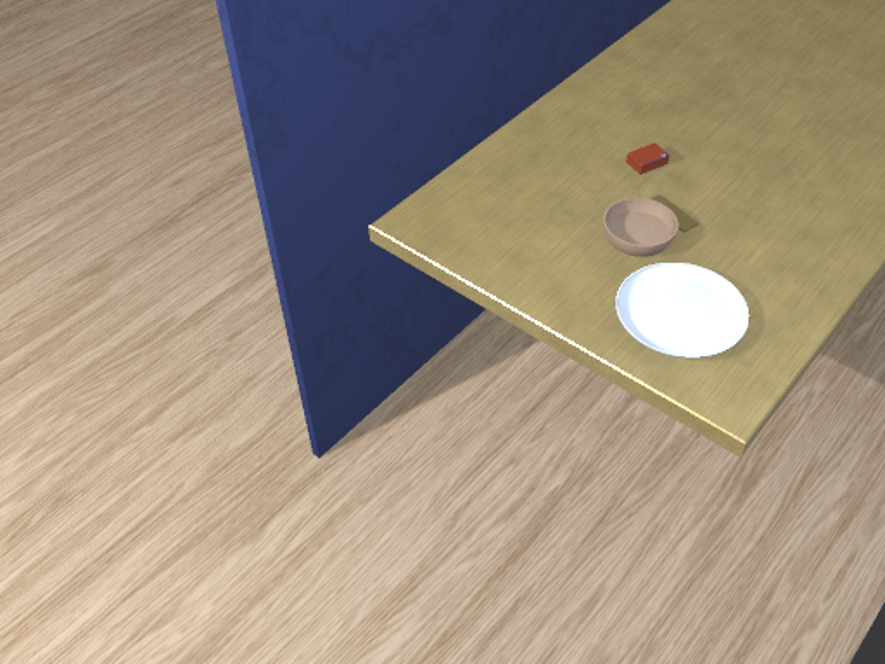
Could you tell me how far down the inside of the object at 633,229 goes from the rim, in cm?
1.9
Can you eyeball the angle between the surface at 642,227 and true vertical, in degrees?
90
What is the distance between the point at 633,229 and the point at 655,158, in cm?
14.9
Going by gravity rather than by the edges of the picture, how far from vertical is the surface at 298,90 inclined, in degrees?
0
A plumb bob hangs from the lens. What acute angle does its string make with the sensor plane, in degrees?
48
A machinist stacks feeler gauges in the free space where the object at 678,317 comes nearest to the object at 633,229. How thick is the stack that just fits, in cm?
2.3
